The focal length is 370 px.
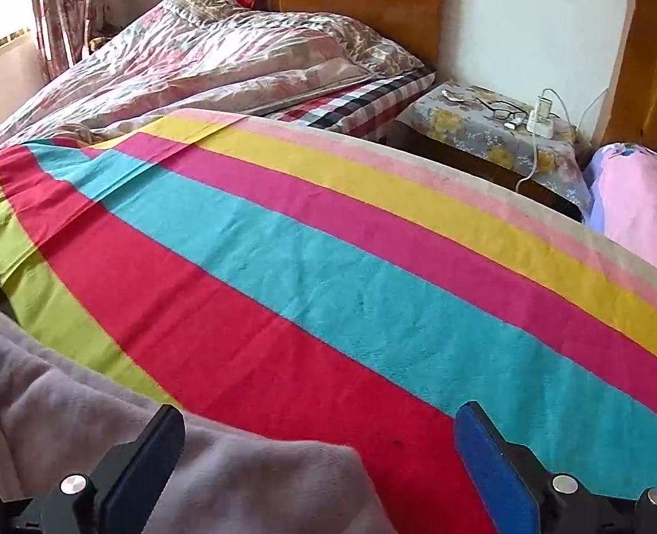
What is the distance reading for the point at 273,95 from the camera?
851 mm

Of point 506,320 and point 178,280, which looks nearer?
point 506,320

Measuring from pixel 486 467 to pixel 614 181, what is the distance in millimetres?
876

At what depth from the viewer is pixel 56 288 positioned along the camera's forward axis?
0.652ft

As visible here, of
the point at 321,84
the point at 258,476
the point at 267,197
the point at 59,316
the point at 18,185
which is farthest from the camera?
the point at 321,84

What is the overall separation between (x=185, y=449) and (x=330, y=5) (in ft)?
4.970

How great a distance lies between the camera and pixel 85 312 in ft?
0.603

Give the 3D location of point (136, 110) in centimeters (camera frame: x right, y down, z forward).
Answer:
(-46.0, -39.7, 75.0)

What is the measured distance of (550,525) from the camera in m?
0.054

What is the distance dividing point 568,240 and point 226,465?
250 millimetres

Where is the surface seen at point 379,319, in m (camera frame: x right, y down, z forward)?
(0.025, 0.026, 0.178)

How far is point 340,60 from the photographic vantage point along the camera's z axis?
1010mm

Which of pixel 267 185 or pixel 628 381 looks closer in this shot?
pixel 628 381

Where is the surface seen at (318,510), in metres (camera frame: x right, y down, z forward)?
(-0.003, 0.078, 0.099)

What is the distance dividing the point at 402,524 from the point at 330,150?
0.267 metres

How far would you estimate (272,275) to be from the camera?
0.199 meters

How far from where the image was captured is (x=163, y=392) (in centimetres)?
15.1

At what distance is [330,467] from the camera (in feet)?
0.351

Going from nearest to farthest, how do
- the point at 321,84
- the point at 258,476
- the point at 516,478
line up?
the point at 516,478, the point at 258,476, the point at 321,84

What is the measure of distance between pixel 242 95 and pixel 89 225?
2.265 feet

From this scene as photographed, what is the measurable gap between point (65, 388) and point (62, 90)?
1.535m

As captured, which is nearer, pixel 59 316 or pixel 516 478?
pixel 516 478

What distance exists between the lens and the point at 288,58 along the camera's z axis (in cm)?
94.0
